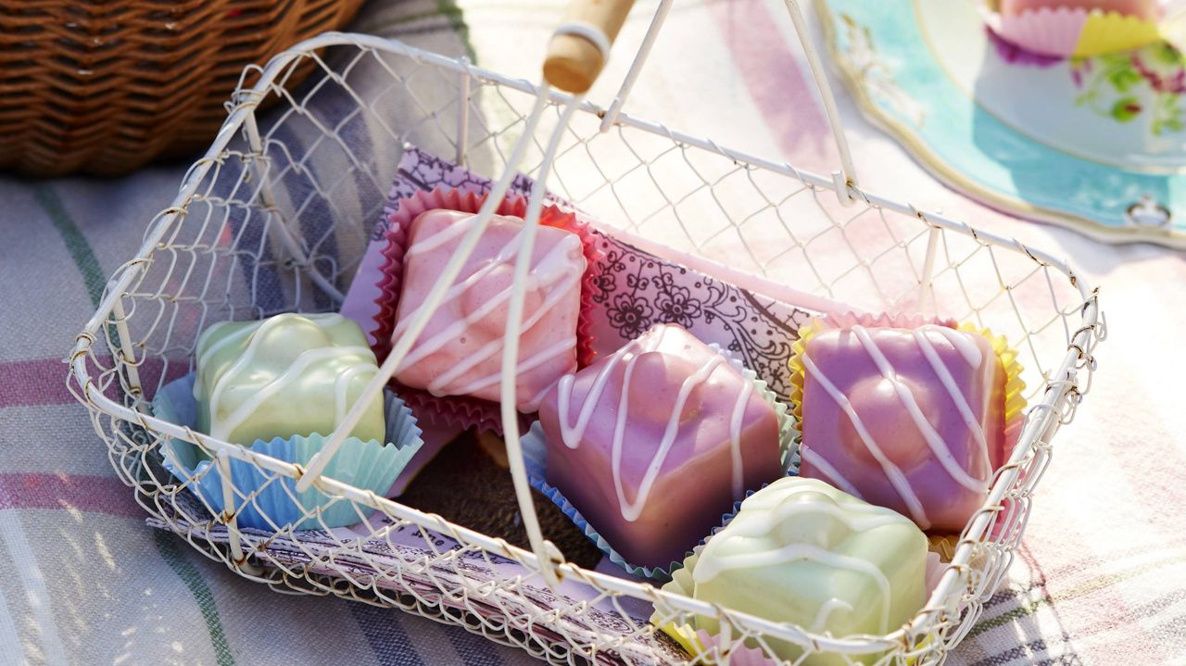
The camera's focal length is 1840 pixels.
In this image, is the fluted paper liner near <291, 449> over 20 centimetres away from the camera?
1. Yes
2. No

1

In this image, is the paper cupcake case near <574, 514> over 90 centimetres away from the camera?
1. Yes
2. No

2

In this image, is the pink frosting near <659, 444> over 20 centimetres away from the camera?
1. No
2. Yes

2

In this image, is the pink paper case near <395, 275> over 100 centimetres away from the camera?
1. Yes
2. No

2

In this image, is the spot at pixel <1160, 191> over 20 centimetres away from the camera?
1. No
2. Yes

2

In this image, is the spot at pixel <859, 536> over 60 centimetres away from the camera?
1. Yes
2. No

2

